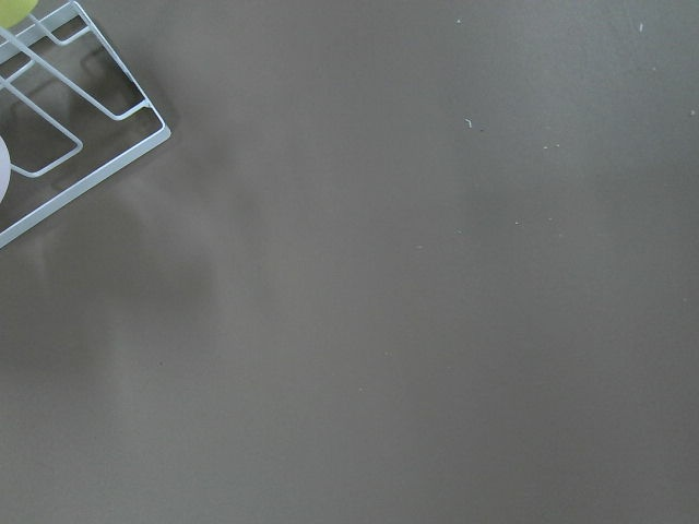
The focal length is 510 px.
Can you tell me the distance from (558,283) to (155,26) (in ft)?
1.211

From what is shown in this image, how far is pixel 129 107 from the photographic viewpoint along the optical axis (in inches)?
15.31

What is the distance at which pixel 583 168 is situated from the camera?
15.19 inches

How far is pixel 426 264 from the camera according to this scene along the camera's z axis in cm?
37.2

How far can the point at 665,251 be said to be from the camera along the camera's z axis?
0.375 metres

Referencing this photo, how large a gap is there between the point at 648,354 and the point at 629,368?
0.017m

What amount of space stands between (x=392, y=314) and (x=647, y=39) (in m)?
0.302

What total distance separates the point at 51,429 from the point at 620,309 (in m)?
0.411

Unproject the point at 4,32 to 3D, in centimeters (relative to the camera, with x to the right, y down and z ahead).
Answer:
(-19.1, -12.9, 27.9)

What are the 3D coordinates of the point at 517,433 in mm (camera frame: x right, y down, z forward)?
(116, 117, 352)

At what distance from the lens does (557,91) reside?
15.61 inches

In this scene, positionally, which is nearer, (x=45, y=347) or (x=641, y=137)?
(x=45, y=347)

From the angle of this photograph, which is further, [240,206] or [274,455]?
[240,206]

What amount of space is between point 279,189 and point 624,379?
28.4 cm

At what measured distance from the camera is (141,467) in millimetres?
346

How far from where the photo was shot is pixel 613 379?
35.9 cm

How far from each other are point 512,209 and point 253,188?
19.4 cm

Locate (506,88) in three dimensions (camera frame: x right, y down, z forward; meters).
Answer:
(0.122, -0.138, 0.396)

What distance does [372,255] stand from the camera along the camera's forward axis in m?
0.373

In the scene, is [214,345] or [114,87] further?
[114,87]

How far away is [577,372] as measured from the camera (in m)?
0.360
